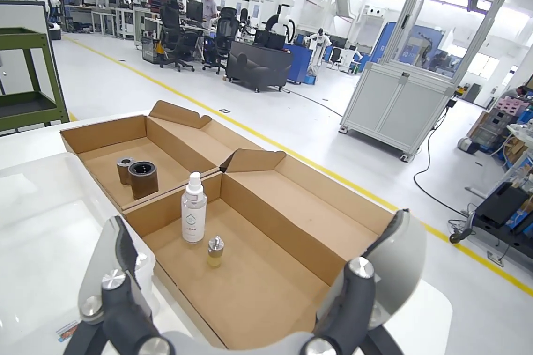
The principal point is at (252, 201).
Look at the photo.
Estimate where the smaller metal cylinder is relative to the camera in 3D, returning x, y, z in mm with axes x right, y down, z forward.
Answer:
(-263, -63, 461)
What are the coordinates, in mm, of the white spray bottle in a camera-centered frame with axes x right, y down, z forward?
Answer:
(-87, 17, 353)
